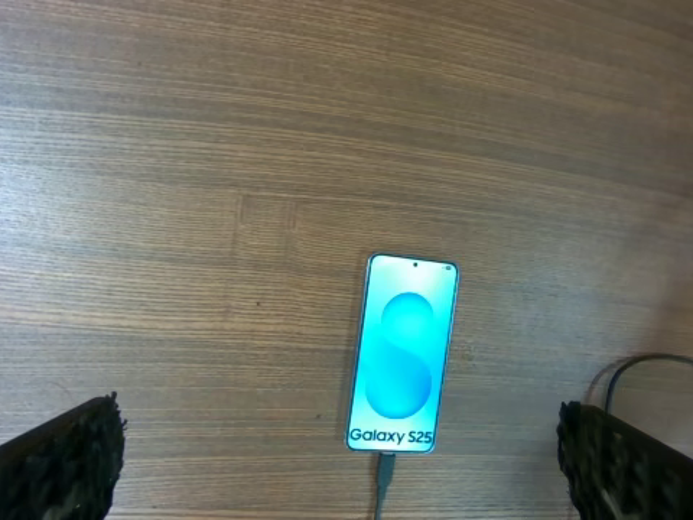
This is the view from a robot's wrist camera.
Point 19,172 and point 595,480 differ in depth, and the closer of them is point 595,480.
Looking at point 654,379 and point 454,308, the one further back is point 654,379.
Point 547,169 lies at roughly 374 millimeters from the camera.
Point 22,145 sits 292 millimeters from the camera.
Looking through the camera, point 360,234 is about 343 millimeters away.
